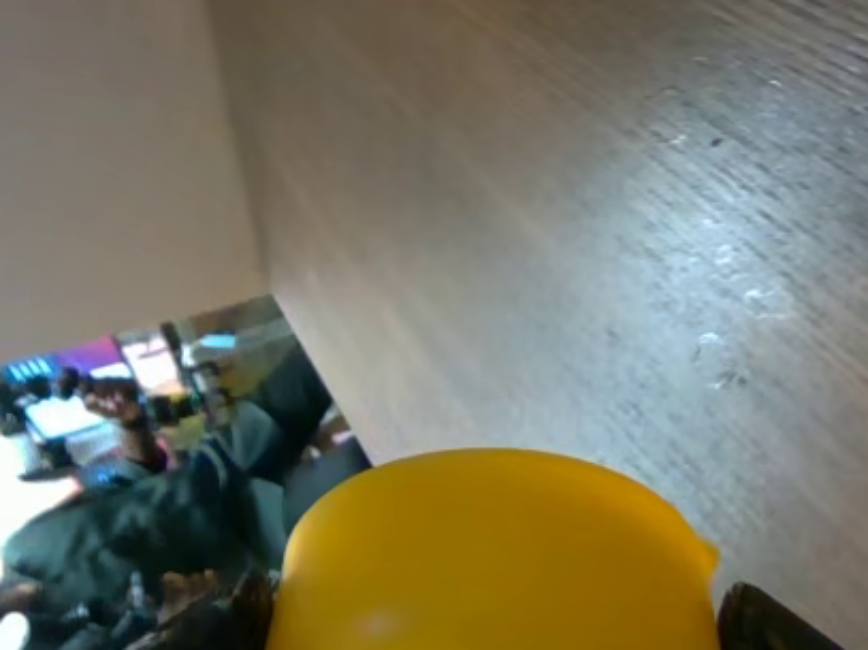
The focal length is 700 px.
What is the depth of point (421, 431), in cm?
39.4
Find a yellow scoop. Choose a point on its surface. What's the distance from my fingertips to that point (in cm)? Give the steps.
Where the fingertips would meet: at (501, 617), depth ≈ 9.5 cm
Yellow scoop: at (495, 625), depth ≈ 7.6 cm
Forward = object depth − fingertip depth = 7.6 − 9.5 = -1.9 cm
Right of the fingertips ≈ 0.0 cm
Down from the fingertips ≈ -0.6 cm
Total distance = √(forward² + right² + down²) = √((-1.9)² + 0.0² + (-0.6)²) = 2.0 cm
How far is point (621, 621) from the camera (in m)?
0.078
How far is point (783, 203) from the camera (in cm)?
12.6
